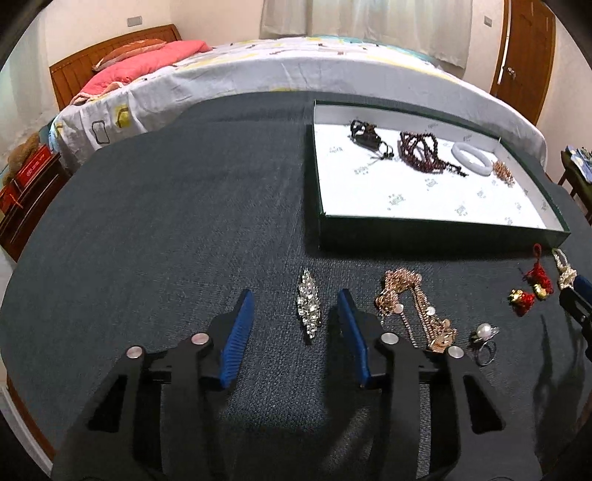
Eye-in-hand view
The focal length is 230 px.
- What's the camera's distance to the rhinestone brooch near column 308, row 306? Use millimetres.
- 124 millimetres.
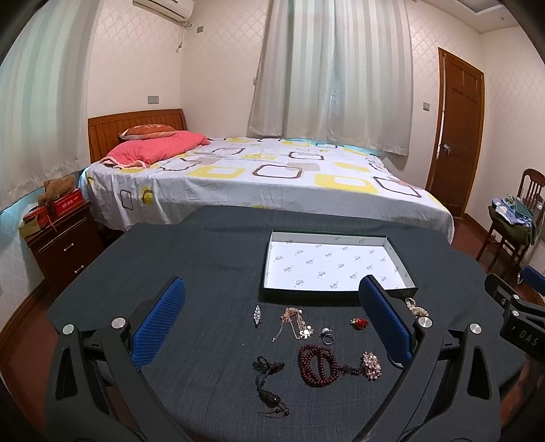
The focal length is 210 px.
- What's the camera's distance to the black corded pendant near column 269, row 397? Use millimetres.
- 203 millimetres.
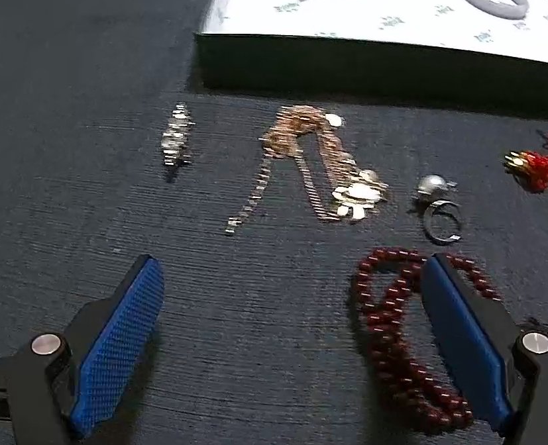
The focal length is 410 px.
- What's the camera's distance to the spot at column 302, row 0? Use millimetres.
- 265 millimetres.
